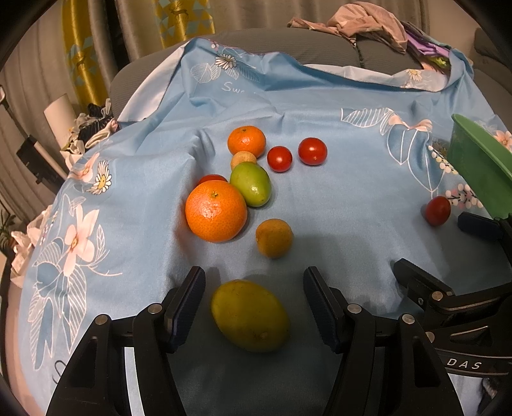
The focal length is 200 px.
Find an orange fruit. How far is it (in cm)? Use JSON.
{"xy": [216, 208], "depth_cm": 12.5}
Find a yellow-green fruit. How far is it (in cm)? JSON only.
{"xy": [248, 314], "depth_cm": 8.3}
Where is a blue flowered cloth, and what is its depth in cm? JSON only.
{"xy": [116, 243], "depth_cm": 15.5}
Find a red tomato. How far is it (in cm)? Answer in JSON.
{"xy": [312, 148], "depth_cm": 18.0}
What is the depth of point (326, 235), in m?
0.141
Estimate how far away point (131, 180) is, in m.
0.201
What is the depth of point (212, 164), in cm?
21.5
